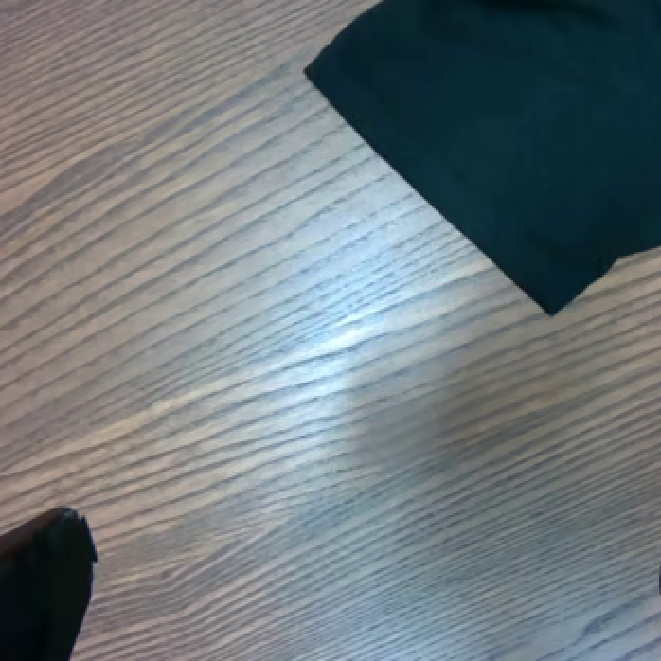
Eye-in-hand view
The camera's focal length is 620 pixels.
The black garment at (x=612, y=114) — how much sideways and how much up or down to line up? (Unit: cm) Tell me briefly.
Correction is 10.2 centimetres to the right and 4.1 centimetres up.
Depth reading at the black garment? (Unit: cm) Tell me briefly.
About 26.8 centimetres.
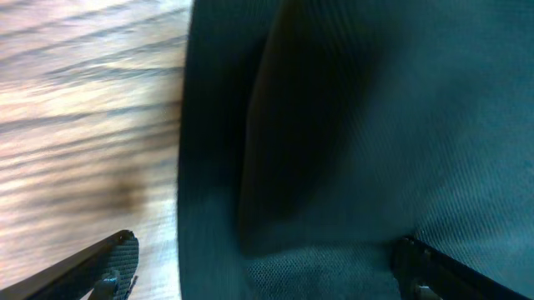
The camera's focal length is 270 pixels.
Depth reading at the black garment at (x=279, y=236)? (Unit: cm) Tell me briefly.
About 10.8 centimetres.
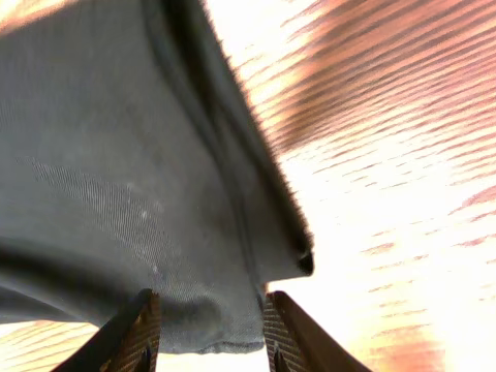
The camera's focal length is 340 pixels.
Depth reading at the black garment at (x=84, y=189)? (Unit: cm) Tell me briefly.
About 14.3 centimetres.
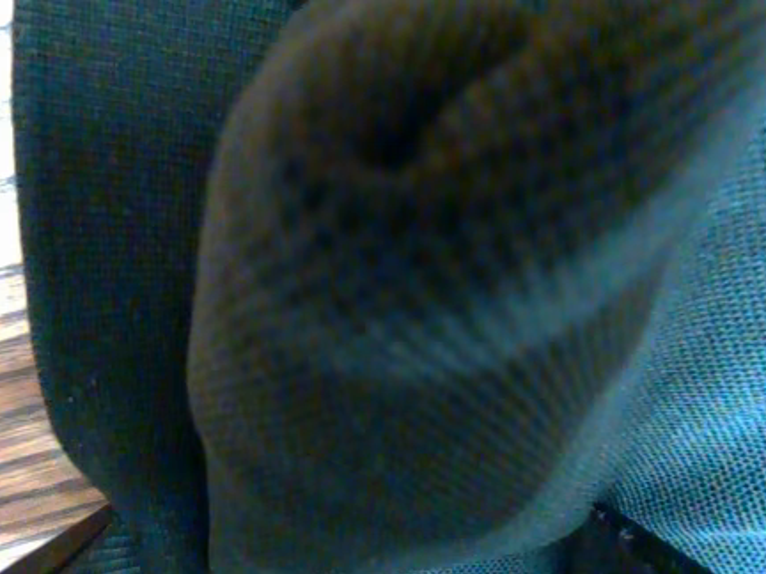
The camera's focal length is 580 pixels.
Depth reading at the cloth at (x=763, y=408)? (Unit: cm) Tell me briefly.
About 8.0 centimetres.
